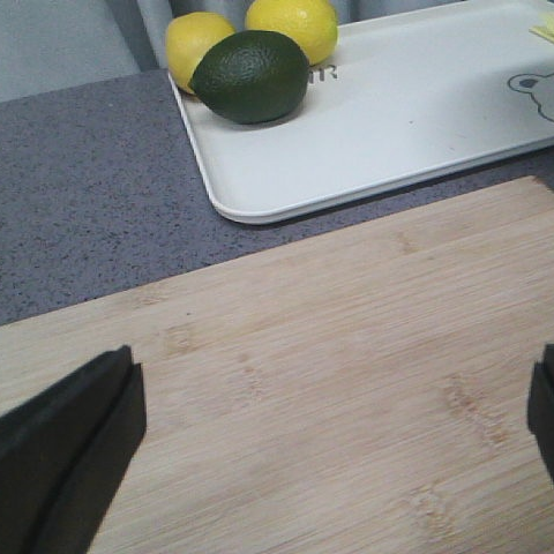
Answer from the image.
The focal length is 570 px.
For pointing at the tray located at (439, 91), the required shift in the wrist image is up.
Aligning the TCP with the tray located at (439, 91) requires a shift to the right.
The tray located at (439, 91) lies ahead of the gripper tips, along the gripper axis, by fifteen inches.
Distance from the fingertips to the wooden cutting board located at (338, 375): five inches.
